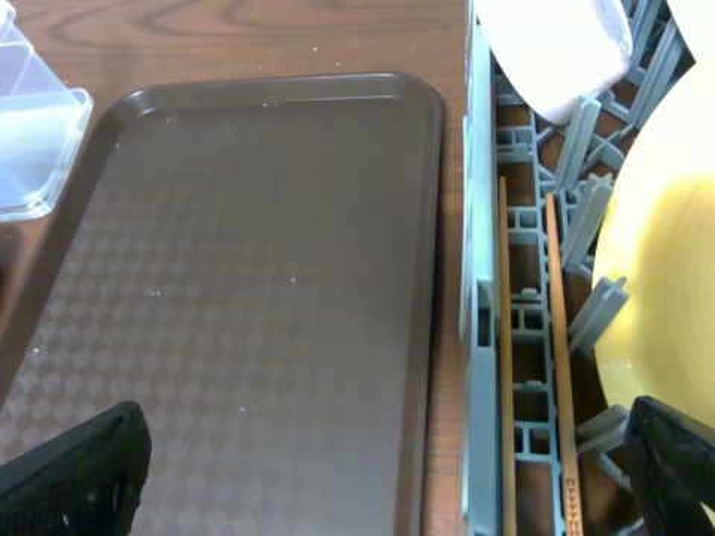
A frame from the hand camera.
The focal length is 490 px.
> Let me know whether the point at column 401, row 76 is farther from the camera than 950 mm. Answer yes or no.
no
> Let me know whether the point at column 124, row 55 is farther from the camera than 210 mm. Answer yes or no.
yes
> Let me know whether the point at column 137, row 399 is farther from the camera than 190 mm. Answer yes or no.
yes
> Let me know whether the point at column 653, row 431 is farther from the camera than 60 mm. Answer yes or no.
yes
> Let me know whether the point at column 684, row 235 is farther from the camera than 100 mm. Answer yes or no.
yes
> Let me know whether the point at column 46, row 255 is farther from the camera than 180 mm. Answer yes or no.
yes
